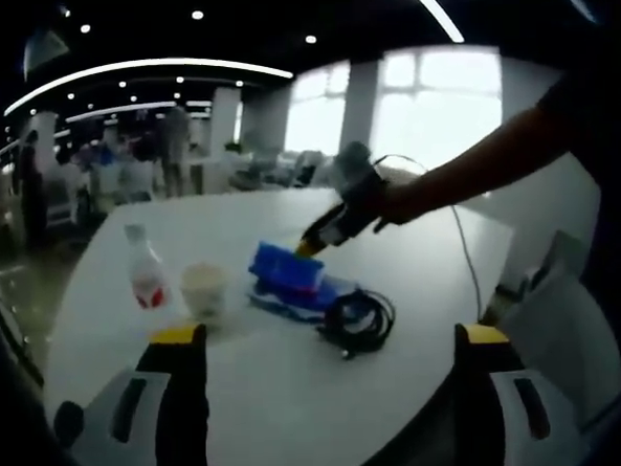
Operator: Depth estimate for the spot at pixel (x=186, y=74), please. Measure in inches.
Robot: 138.3 inches
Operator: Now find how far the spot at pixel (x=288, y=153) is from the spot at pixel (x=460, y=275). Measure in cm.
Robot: 433.0 centimeters
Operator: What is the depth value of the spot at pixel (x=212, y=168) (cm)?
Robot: 288.4 centimeters
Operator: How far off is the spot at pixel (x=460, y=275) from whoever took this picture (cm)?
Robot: 50.9 centimeters
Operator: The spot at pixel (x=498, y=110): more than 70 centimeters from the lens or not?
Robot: yes
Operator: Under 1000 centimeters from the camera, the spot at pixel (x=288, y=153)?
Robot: yes
